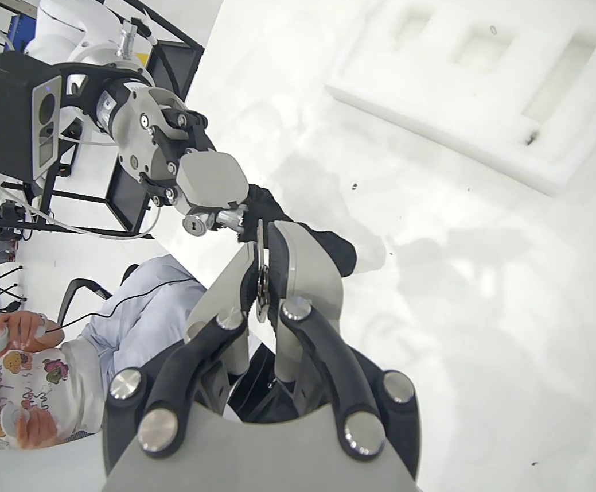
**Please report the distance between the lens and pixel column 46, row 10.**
20.7 cm.

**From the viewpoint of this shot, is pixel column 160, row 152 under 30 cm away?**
Yep.

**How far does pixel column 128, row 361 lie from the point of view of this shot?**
72.4 cm.

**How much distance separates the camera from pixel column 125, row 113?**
19.8 cm.

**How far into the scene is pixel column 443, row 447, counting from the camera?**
31.6 cm.

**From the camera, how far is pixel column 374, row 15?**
34.4 cm.

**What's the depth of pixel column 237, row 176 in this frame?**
20.3 cm.

